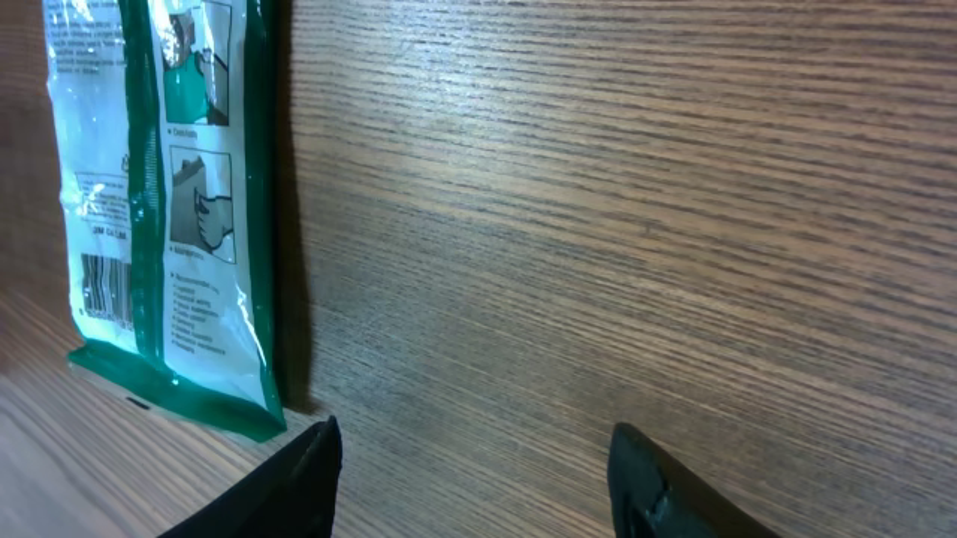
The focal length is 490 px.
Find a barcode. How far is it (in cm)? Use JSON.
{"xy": [108, 305], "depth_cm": 22.2}
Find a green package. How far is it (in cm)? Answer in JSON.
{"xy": [160, 82], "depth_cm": 18.3}
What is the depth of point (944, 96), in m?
0.093
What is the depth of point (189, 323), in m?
0.198
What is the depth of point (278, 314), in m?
0.192
